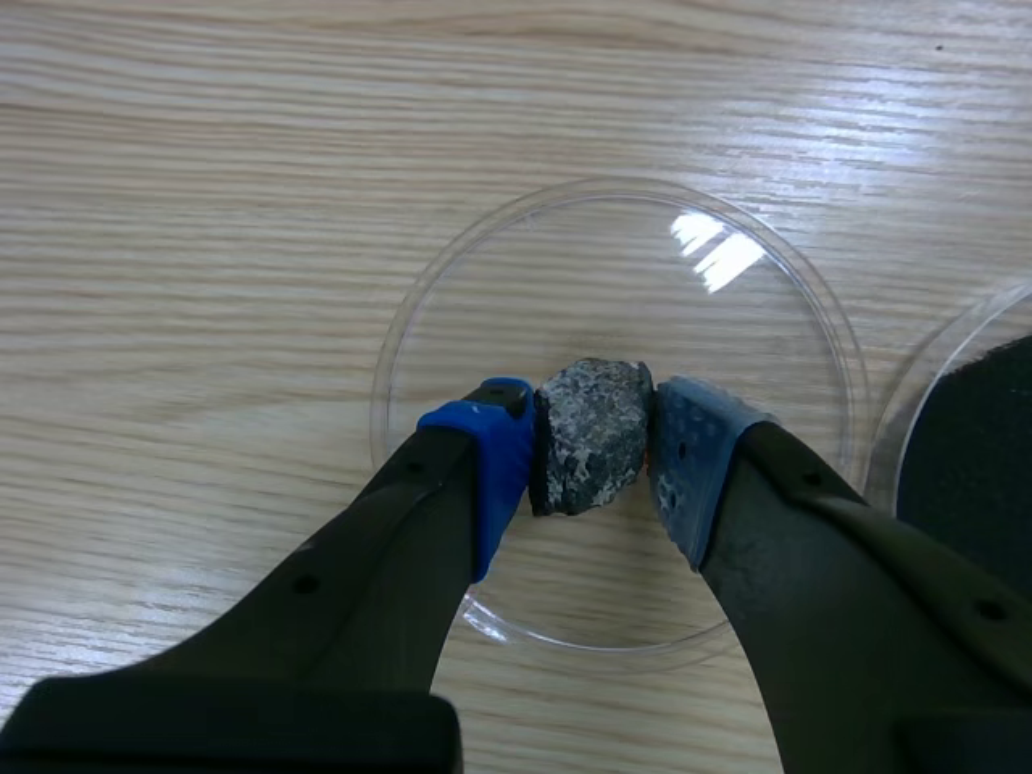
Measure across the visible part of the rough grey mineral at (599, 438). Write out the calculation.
Actual span ~ 2.3 cm
Opposite edges: (536, 434), (645, 442)
Apparent span = sqrt((645 - 536)**2 + (442 - 434)**2) = 109 px
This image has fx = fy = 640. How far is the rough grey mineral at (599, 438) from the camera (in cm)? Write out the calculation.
Distance = focal length * actual span / apparent span = 640 * 2.3 / 109 = 13.5 cm
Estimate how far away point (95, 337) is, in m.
0.135
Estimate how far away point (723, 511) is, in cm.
11.5
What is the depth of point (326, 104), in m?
0.131
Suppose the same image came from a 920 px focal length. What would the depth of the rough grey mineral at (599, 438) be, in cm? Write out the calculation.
Distance = focal length * actual span / apparent span = 920 * 2.3 / 109 = 19.4 cm
